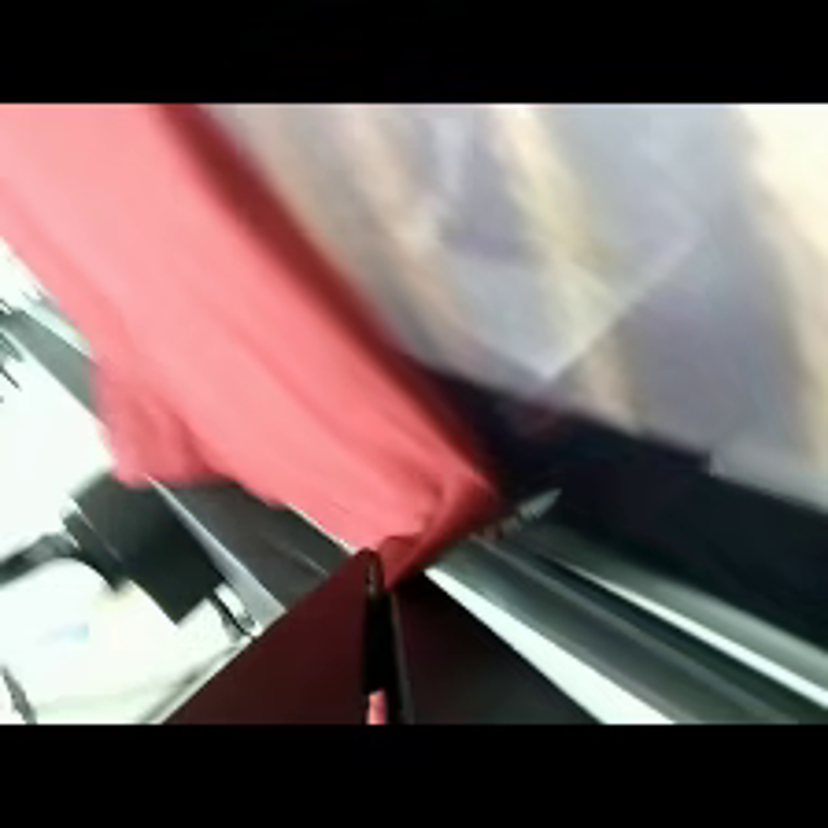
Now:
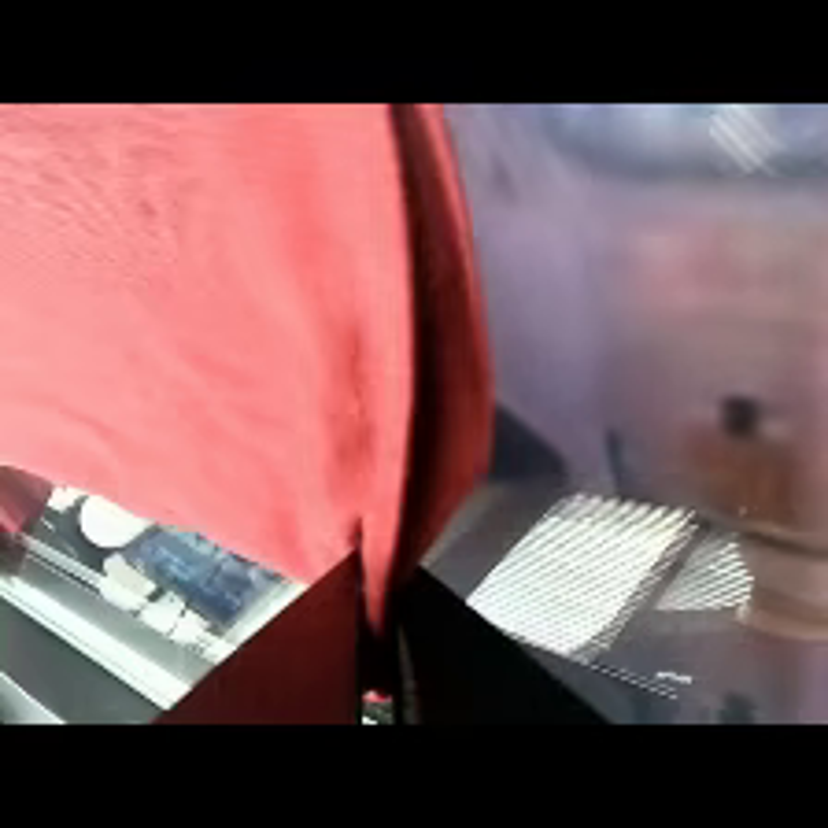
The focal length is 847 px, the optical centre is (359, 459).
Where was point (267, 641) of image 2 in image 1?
on the gripper
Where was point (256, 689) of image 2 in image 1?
on the gripper
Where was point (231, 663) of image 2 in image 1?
on the gripper
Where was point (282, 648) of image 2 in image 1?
on the gripper
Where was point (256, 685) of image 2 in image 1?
on the gripper
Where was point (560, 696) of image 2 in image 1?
on the gripper
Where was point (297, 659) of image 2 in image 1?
on the gripper
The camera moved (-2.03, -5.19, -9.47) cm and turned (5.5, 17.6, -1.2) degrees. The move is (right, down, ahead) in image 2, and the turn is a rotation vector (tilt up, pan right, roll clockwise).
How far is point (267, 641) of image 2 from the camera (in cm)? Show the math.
In image 1: it moves with the camera, so can't triangulate
Estimated depth ≈ 12.1 cm
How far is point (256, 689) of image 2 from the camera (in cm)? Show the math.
In image 1: it moves with the camera, so can't triangulate
Estimated depth ≈ 10.6 cm
